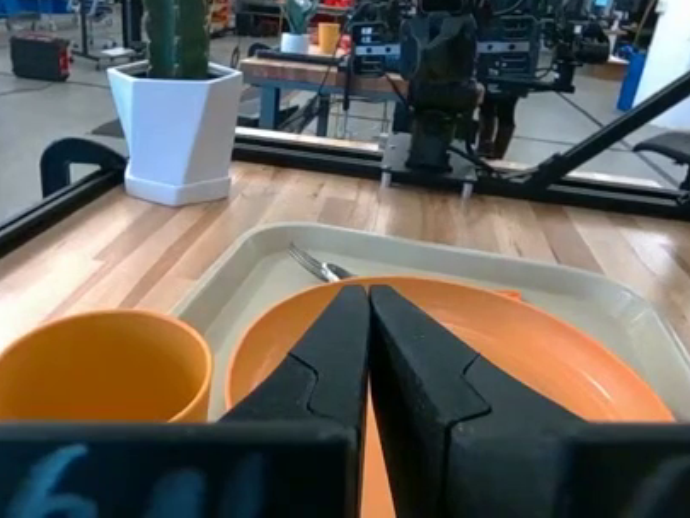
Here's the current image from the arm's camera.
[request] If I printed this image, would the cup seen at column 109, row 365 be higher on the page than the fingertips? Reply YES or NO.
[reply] NO
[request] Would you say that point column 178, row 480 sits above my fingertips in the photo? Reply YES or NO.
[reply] NO
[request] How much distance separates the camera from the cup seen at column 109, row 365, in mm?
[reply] 223mm
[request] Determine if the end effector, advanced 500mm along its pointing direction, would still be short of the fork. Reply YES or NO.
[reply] NO
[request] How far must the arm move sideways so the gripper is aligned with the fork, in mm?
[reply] left: 7mm
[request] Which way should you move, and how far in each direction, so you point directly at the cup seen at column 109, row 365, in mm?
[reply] left: 96mm / down: 77mm
